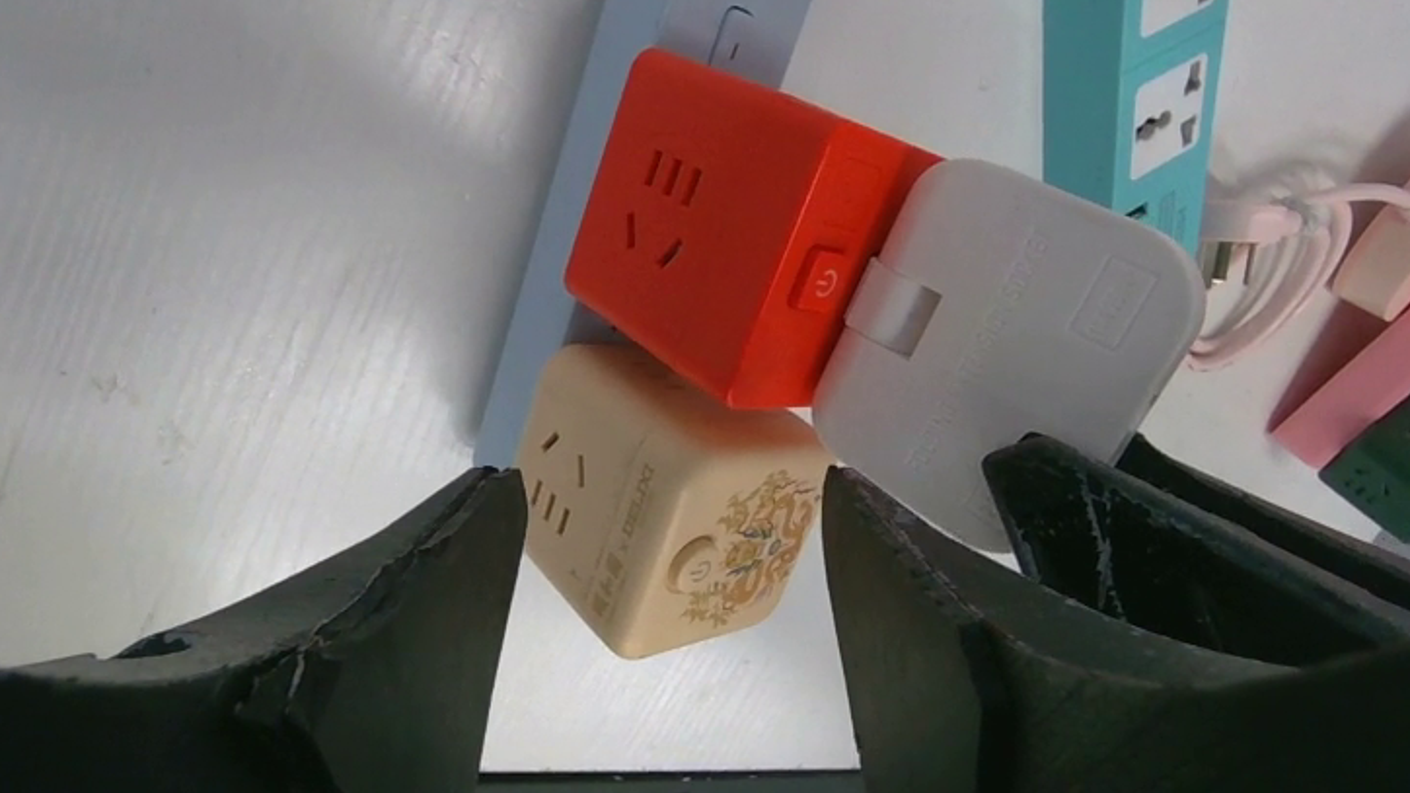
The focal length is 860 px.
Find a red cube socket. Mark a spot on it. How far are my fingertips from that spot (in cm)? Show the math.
Where the fingertips would meet: at (664, 467), depth ≈ 14.9 cm
Red cube socket: at (715, 246), depth ≈ 17.2 cm
Forward = object depth - fingertip depth = 17.2 - 14.9 = 2.3 cm
Right of the fingertips ≈ 1.0 cm
Down from the fingertips ≈ -4.1 cm
Distance = sqrt(forward^2 + right^2 + down^2) = sqrt(2.3^2 + 1.0^2 + (-4.1)^2) = 4.8 cm
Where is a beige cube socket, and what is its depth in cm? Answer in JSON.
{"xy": [665, 550], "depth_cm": 18.4}
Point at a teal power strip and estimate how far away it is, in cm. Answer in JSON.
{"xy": [1132, 41], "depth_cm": 27.0}
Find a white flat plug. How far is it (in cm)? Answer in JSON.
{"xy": [1007, 343], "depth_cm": 15.1}
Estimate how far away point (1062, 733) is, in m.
0.06
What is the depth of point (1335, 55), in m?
0.37
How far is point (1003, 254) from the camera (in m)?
0.15
